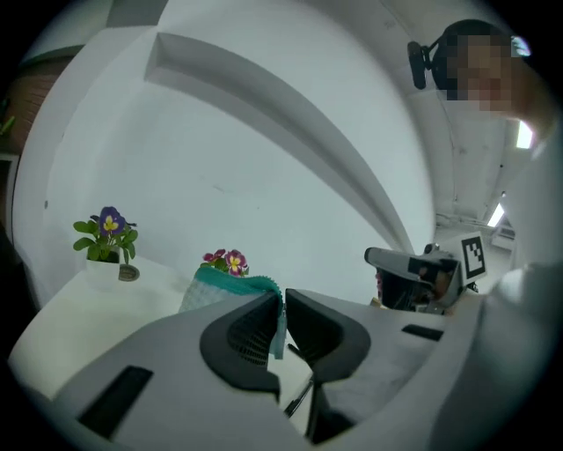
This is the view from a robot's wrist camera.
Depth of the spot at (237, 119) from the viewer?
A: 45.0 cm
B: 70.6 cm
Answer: A: 45.0 cm
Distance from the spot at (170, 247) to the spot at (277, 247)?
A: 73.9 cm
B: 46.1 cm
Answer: B: 46.1 cm
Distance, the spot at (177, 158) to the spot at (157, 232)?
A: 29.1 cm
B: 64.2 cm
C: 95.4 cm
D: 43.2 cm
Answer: A: 29.1 cm
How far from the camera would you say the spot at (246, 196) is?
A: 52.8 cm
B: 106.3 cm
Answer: A: 52.8 cm
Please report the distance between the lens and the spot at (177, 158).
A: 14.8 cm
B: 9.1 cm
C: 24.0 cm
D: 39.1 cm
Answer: D: 39.1 cm
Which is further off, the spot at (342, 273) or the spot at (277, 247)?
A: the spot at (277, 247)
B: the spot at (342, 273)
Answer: B: the spot at (342, 273)
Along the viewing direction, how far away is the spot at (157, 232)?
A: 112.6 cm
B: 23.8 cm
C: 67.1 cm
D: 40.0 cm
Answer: D: 40.0 cm
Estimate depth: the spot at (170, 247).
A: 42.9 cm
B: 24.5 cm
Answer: A: 42.9 cm
